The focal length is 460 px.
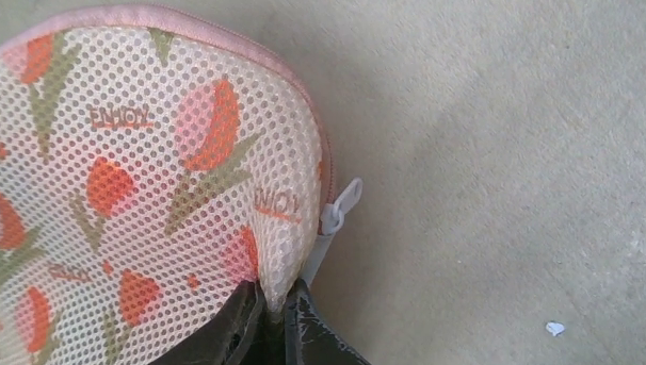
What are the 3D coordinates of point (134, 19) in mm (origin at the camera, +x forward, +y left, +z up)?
(143, 59, 51)

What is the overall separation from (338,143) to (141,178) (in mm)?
76

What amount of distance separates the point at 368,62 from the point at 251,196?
7.8cm

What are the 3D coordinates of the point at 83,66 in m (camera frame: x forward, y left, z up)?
(0.146, 0.077, 0.037)

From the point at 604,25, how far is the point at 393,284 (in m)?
0.114

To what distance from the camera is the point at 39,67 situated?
0.487ft

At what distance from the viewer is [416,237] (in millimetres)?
177

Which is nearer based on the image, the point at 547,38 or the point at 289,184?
the point at 289,184

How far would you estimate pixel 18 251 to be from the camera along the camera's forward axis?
6.62 inches

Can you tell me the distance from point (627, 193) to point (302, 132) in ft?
0.370

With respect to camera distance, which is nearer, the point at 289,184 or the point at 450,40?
the point at 289,184

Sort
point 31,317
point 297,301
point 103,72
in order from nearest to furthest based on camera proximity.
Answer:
point 297,301, point 103,72, point 31,317

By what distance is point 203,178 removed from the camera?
0.142 meters

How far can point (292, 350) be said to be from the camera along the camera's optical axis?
0.085 m

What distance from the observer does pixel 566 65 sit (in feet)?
0.530

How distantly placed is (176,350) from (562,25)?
0.158 meters

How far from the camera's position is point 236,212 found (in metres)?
0.139

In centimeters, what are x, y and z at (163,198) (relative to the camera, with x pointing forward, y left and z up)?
(14.8, 5.2, -0.5)

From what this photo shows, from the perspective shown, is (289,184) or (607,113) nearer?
(289,184)

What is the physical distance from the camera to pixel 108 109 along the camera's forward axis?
5.75 inches

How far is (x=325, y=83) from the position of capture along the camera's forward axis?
184 millimetres

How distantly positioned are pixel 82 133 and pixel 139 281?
5.4 centimetres

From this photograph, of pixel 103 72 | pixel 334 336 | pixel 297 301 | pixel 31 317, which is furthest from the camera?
pixel 31 317
